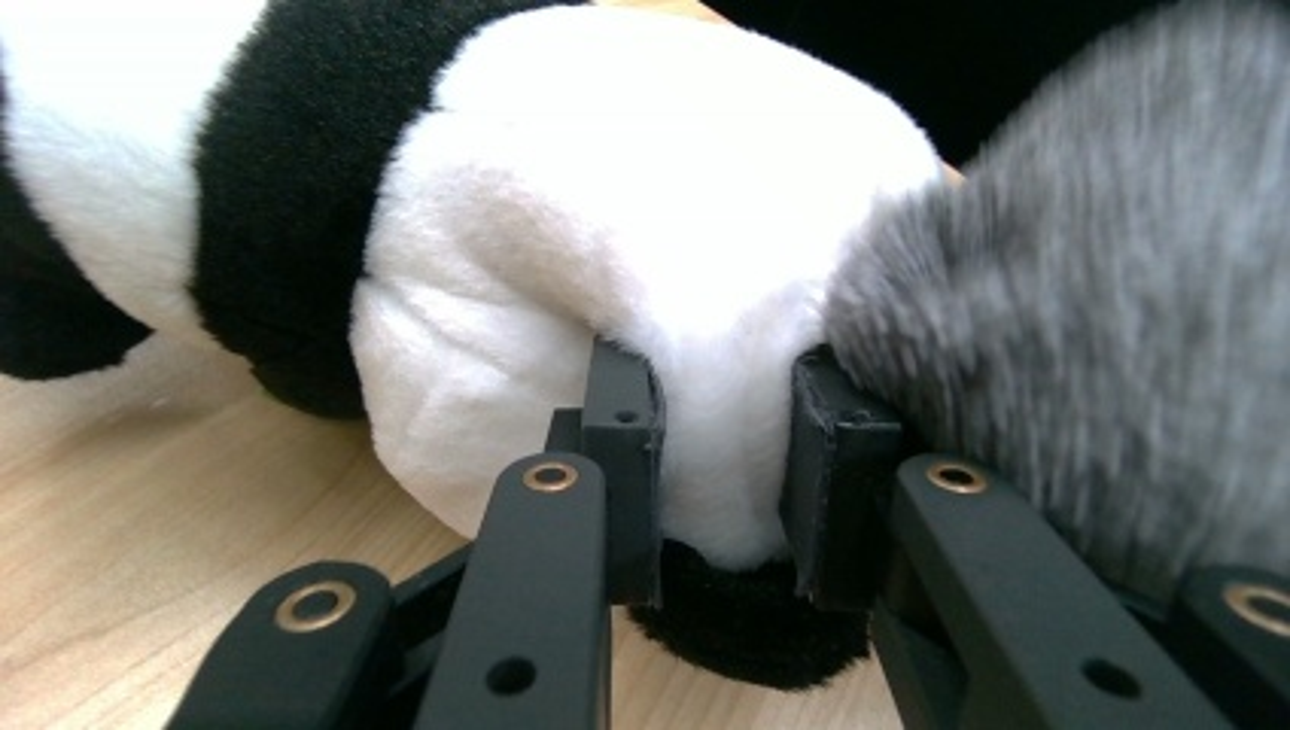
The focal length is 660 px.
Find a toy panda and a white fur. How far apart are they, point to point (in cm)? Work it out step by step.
Toy panda: at (387, 193), depth ~ 10.0 cm
White fur: at (643, 168), depth ~ 10.6 cm
Gap across the image ~ 3.9 cm
Depth gap = 10.6 - 10.0 = 0.6 cm
Total distance = sqrt(gap across the image**2 + depth gap**2) = sqrt(3.9**2 + 0.6**2) = 3.9 cm
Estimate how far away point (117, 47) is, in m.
0.112
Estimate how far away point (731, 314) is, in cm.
9.3
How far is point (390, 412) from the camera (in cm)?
11.0
